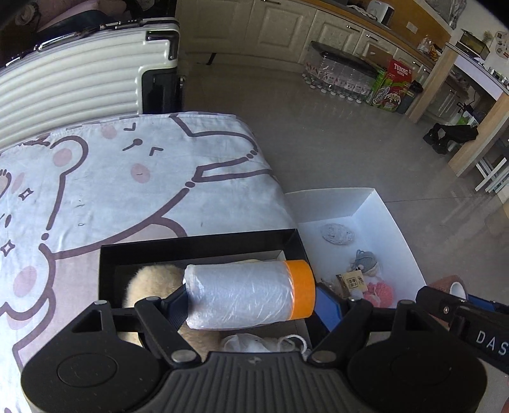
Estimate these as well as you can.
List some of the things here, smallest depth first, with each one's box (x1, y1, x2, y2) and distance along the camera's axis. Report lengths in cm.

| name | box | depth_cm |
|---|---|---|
| beige plush toy | [119, 265, 220, 360] | 17.9 |
| white plastic bag | [220, 333, 307, 354] | 18.9 |
| black box | [99, 229, 309, 308] | 20.8 |
| pink plush toy | [363, 281, 394, 308] | 46.3 |
| white box | [285, 188, 426, 307] | 57.1 |
| red Tuborg box | [367, 59, 412, 112] | 106.6 |

